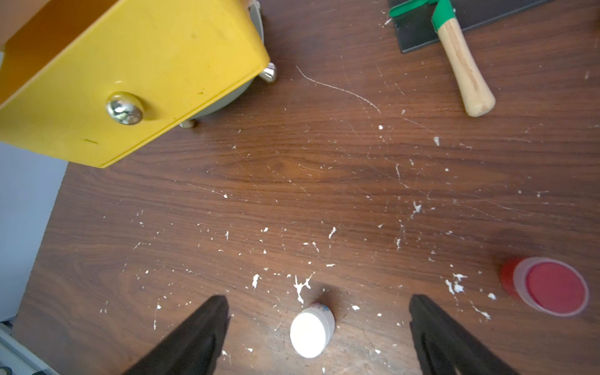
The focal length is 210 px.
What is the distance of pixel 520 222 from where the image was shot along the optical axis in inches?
7.05

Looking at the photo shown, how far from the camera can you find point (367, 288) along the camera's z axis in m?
0.207

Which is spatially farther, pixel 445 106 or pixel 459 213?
pixel 445 106

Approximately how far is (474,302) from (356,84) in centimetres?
24.1

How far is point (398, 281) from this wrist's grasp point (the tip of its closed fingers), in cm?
13.9

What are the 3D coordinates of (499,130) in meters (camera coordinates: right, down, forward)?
(0.182, -0.052, 0.200)

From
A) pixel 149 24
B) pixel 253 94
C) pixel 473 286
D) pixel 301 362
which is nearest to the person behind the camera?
pixel 149 24

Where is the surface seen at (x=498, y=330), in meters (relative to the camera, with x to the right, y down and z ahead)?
(0.153, 0.107, 0.168)

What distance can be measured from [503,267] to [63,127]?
1.222 ft

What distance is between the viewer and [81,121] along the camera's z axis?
0.553 feet

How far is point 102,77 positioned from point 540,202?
0.352 m

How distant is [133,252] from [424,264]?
0.410 meters

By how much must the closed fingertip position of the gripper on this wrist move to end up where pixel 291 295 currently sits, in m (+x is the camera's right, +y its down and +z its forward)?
(-0.018, 0.059, 0.136)

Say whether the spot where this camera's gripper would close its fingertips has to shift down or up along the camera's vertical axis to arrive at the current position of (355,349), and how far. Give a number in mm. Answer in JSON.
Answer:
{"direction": "down", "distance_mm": 92}

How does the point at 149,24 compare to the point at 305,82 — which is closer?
the point at 149,24

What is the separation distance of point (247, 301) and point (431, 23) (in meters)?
0.369

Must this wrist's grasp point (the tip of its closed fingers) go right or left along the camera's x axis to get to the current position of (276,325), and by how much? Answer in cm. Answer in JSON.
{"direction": "left", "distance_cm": 3.5}

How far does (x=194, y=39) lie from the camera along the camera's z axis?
14.3 centimetres

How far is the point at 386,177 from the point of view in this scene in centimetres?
22.6

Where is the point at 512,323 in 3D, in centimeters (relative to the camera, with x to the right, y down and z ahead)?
(16.2, 10.0, 16.6)

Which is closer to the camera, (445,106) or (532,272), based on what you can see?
(532,272)

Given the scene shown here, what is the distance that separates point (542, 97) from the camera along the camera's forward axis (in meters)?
0.194

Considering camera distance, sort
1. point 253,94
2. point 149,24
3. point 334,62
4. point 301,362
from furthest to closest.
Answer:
1. point 253,94
2. point 334,62
3. point 301,362
4. point 149,24

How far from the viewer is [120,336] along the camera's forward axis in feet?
0.995

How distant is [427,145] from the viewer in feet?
0.718

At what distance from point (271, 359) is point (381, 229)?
17.3cm

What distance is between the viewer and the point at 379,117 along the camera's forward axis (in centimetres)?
24.3
